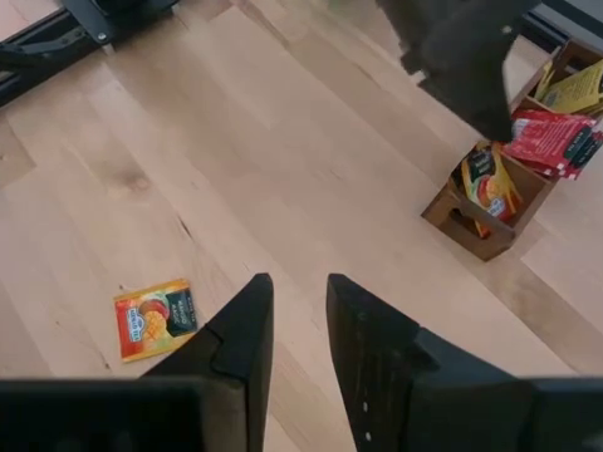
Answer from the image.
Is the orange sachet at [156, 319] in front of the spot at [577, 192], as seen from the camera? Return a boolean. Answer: True
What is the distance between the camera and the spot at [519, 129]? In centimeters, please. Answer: 43 cm
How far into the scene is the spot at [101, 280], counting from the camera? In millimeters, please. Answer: 404 mm
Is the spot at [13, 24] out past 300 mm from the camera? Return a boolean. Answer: True
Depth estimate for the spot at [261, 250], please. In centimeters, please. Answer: 42 cm
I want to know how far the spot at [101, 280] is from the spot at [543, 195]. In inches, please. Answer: 17 in
